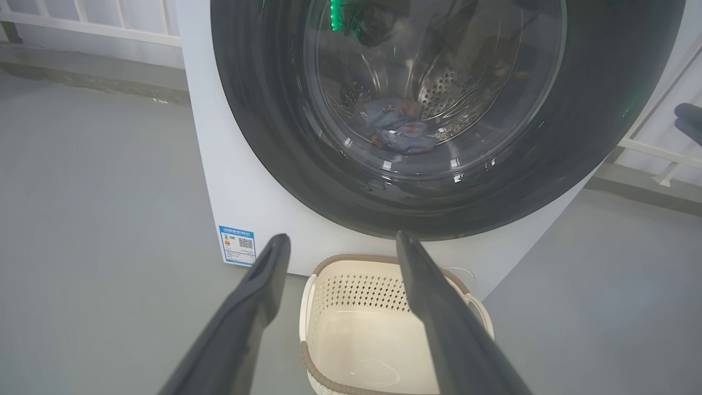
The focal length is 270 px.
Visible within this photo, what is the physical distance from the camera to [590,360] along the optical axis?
54.3cm

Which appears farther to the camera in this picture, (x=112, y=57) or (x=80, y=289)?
(x=112, y=57)

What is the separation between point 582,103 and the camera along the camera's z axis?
0.951ft

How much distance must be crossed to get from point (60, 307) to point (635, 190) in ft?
6.902

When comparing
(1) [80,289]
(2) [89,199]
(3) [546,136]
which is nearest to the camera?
(3) [546,136]

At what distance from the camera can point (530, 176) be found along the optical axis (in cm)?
34.1

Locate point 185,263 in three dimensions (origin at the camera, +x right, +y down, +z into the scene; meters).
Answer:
(-0.367, 0.154, 0.574)

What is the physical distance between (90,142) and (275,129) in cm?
86.2

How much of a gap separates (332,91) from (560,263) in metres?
0.856

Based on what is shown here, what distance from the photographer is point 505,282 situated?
2.253 feet

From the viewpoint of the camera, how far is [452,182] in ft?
1.251

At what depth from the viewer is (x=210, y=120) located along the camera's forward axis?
37.6 cm

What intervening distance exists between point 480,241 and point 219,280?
20.82 inches

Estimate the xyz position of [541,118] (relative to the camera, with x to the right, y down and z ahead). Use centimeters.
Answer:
(23.0, -9.1, 31.7)

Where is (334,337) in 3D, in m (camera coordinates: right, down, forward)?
(-0.035, 0.282, 0.515)

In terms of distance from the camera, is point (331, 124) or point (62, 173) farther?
point (62, 173)

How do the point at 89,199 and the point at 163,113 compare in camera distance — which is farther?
the point at 163,113

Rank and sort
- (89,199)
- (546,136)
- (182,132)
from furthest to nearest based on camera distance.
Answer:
(182,132)
(89,199)
(546,136)

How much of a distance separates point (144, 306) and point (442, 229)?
561mm

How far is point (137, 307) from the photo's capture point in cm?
48.4

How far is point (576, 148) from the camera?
310mm

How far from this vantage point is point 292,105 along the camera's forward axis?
33.8 centimetres

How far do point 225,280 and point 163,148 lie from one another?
552 millimetres
